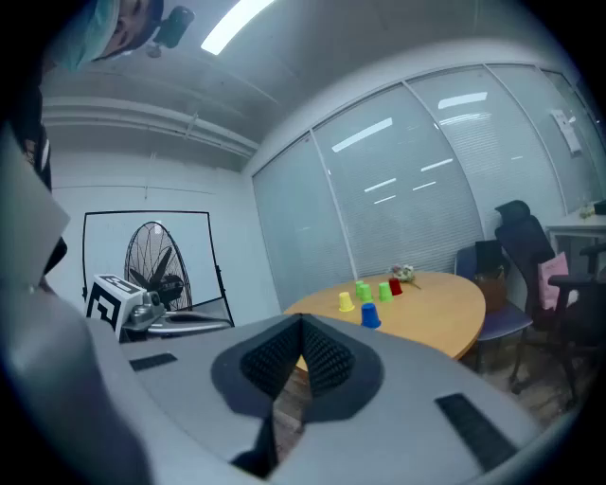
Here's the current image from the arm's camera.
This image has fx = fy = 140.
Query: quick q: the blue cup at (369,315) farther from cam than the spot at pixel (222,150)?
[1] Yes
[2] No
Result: [2]
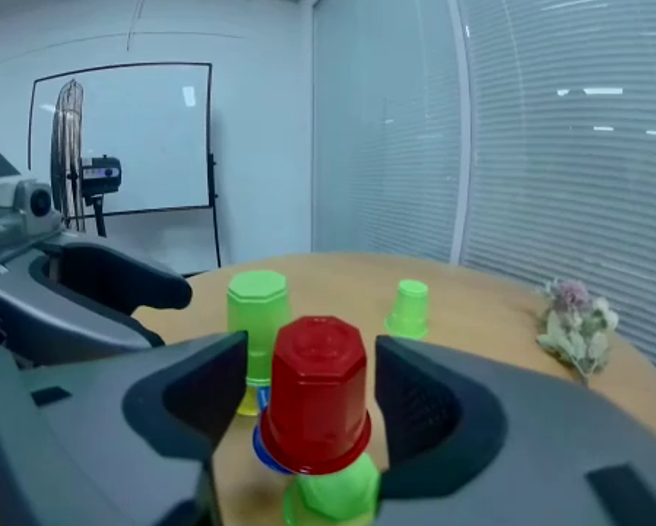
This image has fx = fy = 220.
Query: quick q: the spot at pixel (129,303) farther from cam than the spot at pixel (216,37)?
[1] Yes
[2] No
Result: [2]
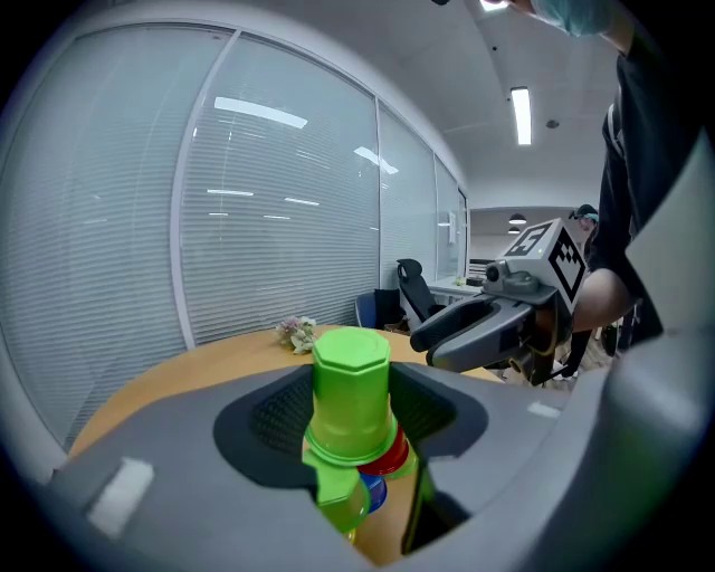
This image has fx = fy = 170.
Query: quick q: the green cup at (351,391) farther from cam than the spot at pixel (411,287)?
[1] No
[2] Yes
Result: [1]
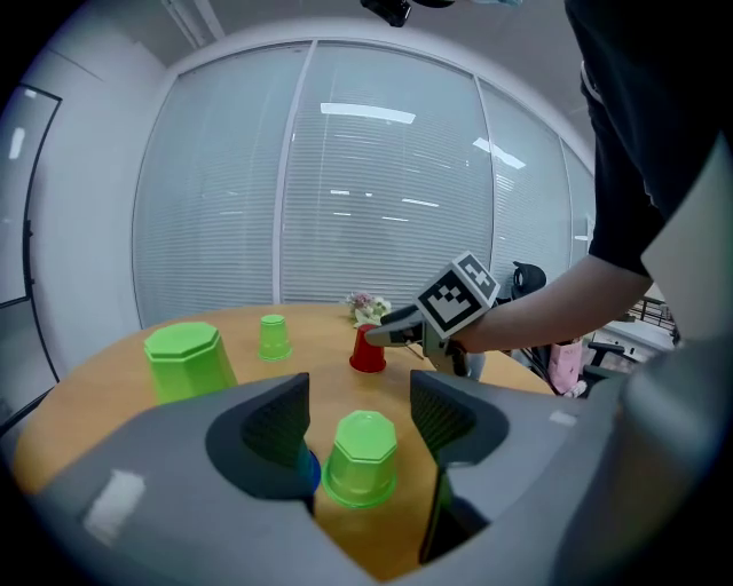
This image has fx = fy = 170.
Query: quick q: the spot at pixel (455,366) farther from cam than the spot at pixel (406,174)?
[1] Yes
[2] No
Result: [2]
